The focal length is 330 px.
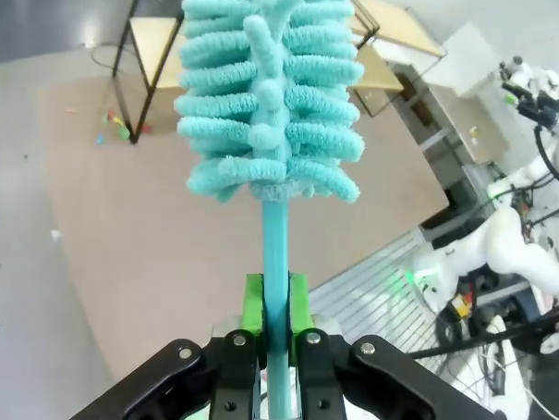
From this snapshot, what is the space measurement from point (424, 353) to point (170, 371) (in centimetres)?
78.0

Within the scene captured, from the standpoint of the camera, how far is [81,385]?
93.6cm

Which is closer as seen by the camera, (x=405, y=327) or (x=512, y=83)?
(x=512, y=83)

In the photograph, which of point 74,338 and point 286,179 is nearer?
point 286,179

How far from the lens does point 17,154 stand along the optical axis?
1133 millimetres

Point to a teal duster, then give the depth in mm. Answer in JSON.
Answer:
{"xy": [270, 94], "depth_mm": 96}

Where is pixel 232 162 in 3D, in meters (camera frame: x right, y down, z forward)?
(-0.014, -0.014, 0.100)

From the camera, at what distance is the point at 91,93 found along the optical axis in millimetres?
620

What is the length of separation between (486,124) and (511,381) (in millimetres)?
1898

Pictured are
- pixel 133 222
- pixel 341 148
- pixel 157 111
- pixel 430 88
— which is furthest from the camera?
pixel 430 88

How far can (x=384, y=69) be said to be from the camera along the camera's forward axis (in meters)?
0.927

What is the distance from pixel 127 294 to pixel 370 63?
0.869m

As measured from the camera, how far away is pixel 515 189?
1.674 m

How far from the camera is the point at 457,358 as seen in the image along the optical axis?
0.959 metres

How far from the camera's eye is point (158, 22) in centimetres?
54.9

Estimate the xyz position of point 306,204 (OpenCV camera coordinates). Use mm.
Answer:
(63, -12, 787)

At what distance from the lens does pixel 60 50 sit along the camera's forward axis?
1.535 m

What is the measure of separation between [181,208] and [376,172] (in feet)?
2.000
